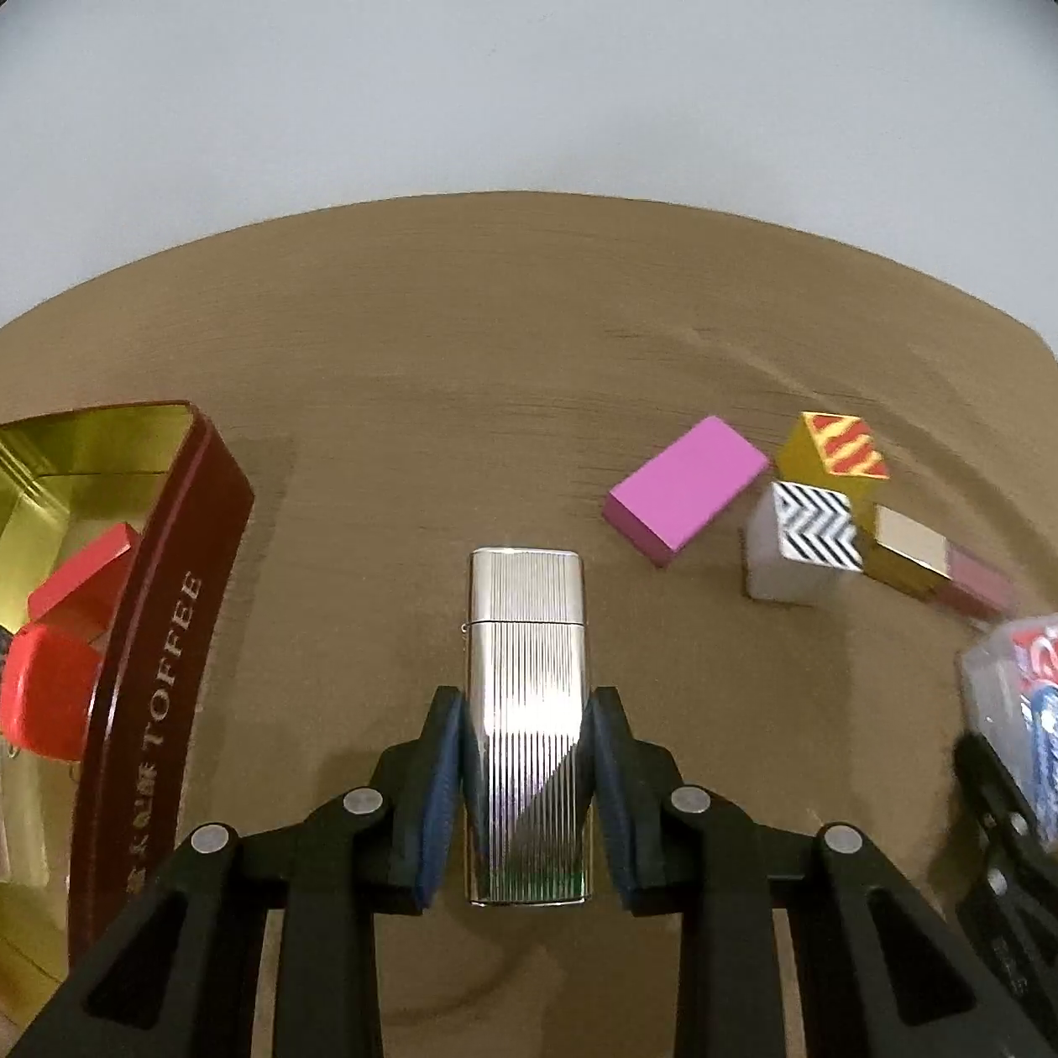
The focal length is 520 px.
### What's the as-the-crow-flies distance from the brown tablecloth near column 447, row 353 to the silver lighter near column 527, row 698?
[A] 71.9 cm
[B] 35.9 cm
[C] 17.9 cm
[C] 17.9 cm

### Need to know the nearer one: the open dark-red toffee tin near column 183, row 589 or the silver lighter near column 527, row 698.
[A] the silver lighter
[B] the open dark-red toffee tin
[A] the silver lighter

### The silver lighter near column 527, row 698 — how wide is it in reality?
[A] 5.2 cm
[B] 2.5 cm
[B] 2.5 cm

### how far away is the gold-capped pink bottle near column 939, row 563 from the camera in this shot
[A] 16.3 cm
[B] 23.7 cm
[A] 16.3 cm

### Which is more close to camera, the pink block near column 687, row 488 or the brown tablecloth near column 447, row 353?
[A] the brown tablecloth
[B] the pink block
[B] the pink block

